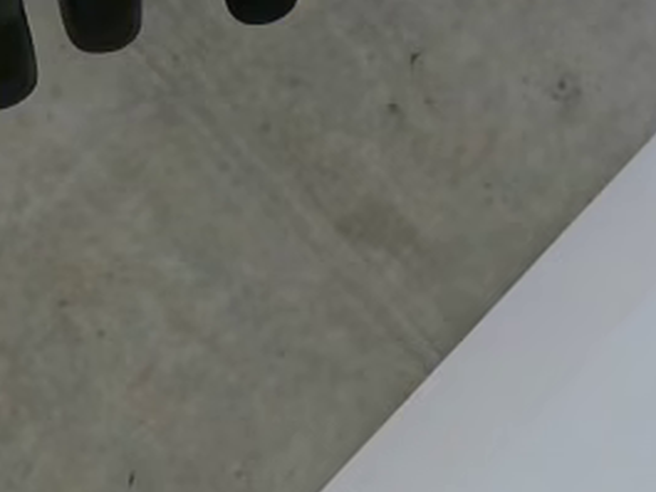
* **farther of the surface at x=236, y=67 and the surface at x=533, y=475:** the surface at x=236, y=67
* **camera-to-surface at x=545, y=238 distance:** 73.2 cm
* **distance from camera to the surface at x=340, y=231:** 68.1 cm
